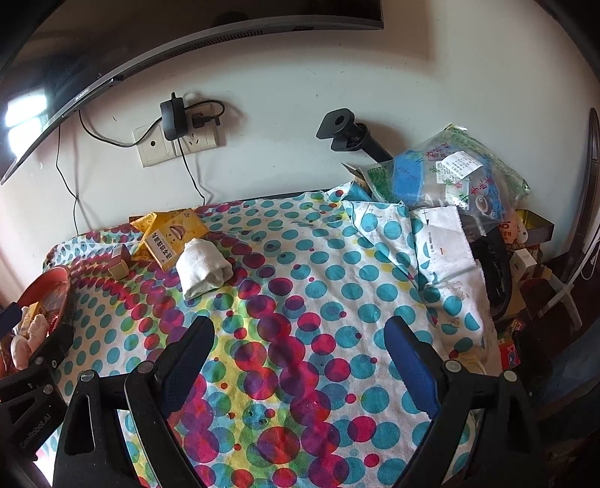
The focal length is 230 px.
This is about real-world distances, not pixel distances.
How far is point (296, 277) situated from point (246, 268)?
0.214 ft

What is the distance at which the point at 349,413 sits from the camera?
0.154 meters

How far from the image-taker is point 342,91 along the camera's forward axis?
1.102ft

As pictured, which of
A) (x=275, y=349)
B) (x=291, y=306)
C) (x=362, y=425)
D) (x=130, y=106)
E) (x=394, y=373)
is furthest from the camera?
(x=130, y=106)

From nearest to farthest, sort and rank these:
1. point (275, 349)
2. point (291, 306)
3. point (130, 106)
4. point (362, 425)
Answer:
point (362, 425)
point (275, 349)
point (291, 306)
point (130, 106)

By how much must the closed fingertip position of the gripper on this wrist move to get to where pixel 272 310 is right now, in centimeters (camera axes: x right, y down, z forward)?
(-2.9, 2.2, 11.2)

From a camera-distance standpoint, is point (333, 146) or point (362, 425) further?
point (333, 146)

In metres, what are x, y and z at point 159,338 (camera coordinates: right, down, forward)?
(-0.161, 0.096, 0.220)

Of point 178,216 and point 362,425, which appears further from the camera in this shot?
point 178,216

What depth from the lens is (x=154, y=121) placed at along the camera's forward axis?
318mm

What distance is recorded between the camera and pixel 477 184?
25.4 cm

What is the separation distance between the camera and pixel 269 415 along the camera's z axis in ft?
0.520

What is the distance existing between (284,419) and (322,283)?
15.6 centimetres

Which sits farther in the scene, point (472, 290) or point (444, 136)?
point (444, 136)

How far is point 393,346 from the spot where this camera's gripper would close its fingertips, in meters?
0.054

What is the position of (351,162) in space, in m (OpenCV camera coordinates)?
(0.105, -0.184, 0.427)

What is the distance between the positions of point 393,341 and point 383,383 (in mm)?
106

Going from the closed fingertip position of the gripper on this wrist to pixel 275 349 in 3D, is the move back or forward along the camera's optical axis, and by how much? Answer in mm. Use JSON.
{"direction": "forward", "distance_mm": 78}

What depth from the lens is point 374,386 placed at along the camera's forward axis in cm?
17.0

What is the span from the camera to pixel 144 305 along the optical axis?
25.9 cm

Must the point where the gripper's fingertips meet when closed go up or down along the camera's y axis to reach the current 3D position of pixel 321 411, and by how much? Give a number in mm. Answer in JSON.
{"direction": "down", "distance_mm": 93}

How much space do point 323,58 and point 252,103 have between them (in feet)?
0.497

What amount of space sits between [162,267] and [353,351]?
25.2 cm

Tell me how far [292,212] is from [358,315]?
224 millimetres

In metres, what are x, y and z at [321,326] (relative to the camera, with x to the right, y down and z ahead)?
(0.023, 0.071, 0.224)

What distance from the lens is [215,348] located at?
0.211 m

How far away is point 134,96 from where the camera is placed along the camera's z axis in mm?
276
